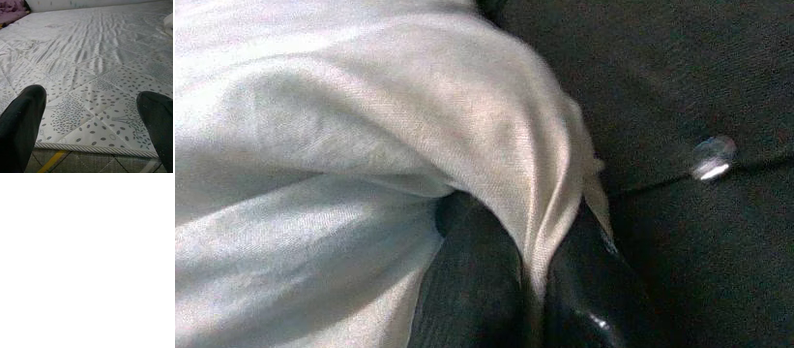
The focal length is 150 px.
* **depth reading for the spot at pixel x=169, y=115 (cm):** 6.9
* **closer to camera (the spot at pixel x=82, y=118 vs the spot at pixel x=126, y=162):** spot at pixel x=126, y=162
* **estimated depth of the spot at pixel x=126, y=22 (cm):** 81.7
